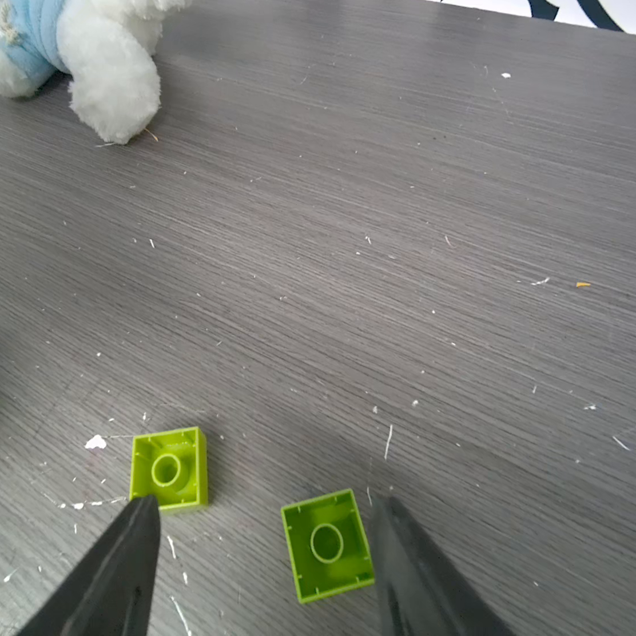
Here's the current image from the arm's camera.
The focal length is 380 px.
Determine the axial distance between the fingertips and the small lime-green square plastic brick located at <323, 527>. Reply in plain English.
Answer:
For the fingertips to be even with the small lime-green square plastic brick located at <323, 527>, the arm must advance 40 mm.
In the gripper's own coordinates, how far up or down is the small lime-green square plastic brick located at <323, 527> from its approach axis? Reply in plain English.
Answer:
According to the wrist camera, the small lime-green square plastic brick located at <323, 527> sits relative to the claw's center line at 64 mm down.
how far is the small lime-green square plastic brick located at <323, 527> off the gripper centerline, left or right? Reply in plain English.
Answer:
The left/right displacement of the small lime-green square plastic brick located at <323, 527> relative to the tool tip is 21 mm to the right.
